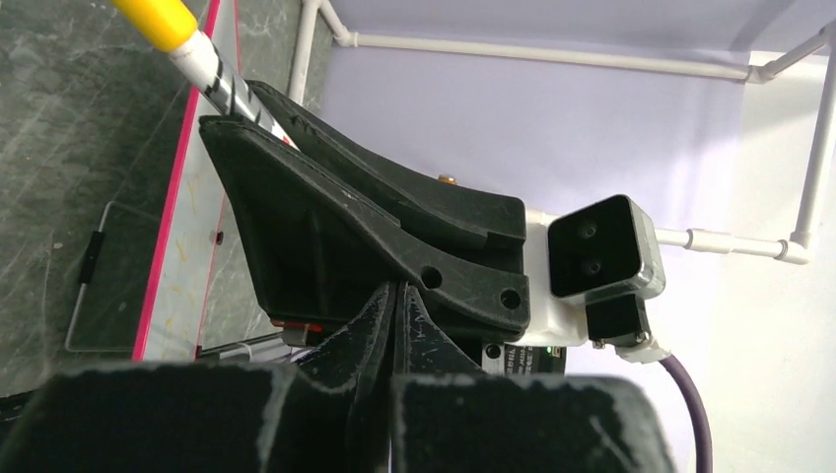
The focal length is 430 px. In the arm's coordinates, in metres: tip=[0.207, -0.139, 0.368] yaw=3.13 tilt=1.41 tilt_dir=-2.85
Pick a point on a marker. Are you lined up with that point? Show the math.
Marker: at (164, 20)
Where the gripper would land if lowered straight down: (399, 289)
Offset right in the picture ≈ -0.025 m
Offset up in the picture ≈ 0.087 m
Picture right, in the arm's axes = (cos(yaw), sin(yaw)) = (cos(3.13), sin(3.13)) = (-1.000, 0.012)
Picture up, in the arm's axes = (-sin(yaw), cos(yaw)) = (-0.012, -1.000)
Move = offset right × picture right + offset up × picture up = -0.025 × (-1.000, 0.012) + 0.087 × (-0.012, -1.000) = (0.024, -0.087) m
New position = tip + move = (0.207, -0.139) + (0.024, -0.087) = (0.231, -0.226) m
Distance to move = √(0.024² + (-0.087)²) = 0.090 m
Lined up (within 0.02 m)? 0.090 ≥ 0.02, so no
